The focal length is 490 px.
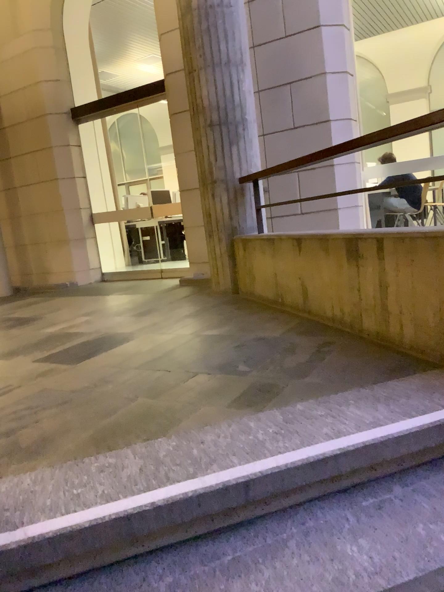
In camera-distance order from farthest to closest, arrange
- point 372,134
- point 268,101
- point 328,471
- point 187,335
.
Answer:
point 268,101 → point 187,335 → point 372,134 → point 328,471

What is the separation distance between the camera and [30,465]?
1.48 meters

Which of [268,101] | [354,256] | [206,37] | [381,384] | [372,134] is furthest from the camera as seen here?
[268,101]

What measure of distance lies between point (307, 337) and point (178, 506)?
1.43 meters

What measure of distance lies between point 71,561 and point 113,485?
19 centimetres

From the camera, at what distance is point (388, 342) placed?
2227 mm

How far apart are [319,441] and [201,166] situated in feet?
10.1

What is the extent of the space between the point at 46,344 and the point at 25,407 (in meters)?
1.13

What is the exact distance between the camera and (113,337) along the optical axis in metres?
3.04

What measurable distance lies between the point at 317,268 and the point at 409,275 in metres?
0.79

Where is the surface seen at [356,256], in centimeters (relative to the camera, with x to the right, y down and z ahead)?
(65, -16, 238)

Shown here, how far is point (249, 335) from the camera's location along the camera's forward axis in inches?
107

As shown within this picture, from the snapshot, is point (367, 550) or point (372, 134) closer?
point (367, 550)

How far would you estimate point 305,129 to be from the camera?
446 centimetres

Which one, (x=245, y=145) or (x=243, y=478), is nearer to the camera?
(x=243, y=478)

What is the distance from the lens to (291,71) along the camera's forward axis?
4410 millimetres

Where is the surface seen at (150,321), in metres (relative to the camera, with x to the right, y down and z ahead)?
(-0.48, 0.22, 3.38)

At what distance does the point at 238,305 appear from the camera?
359cm

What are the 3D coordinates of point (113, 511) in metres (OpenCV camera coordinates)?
(-0.26, 0.54, 1.19)

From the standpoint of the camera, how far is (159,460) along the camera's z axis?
55.6 inches

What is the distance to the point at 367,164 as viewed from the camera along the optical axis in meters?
4.94

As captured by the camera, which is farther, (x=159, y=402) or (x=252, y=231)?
(x=252, y=231)

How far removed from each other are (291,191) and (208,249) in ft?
3.07
